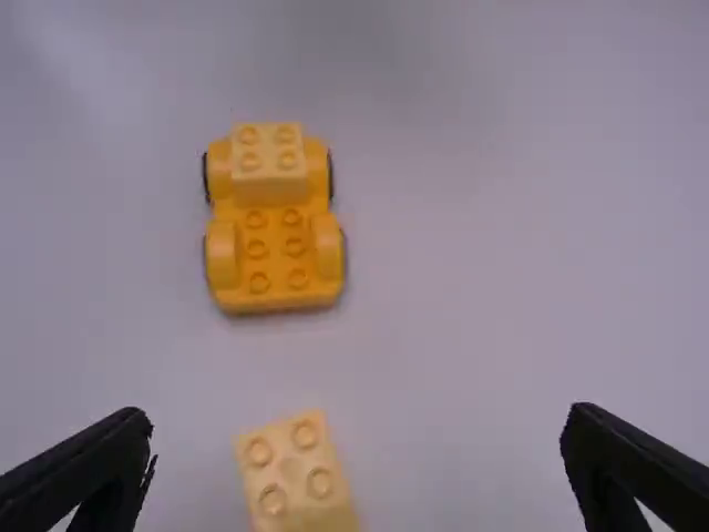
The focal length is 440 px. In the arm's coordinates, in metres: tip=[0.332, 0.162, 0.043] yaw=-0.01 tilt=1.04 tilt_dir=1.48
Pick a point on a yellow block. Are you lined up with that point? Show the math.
Yellow block: pixel (296, 488)
Going straight down, the gripper lands at: (332, 476)
Error right in the picture ≈ -0.011 m
Error up in the picture ≈ -0.004 m
Picture right, in the arm's axes = (cos(yaw), sin(yaw)) = (cos(-0.01), sin(-0.01)) = (1.000, -0.010)
Picture up, in the arm's axes = (-sin(yaw), cos(yaw)) = (0.010, 1.000)
Move = error right * picture right + error up * picture up = -0.011 * (1.000, -0.010) + (-0.004) * (0.010, 1.000) = (-0.011, -0.004) m
New position = tip + move = (0.332, 0.162) + (-0.011, -0.004) = (0.321, 0.158) m
Distance to move = sqrt((-0.011)^2 + (-0.004)^2) = 0.012 m
Lined up (within 0.02 m)? 0.012 < 0.02, so yes
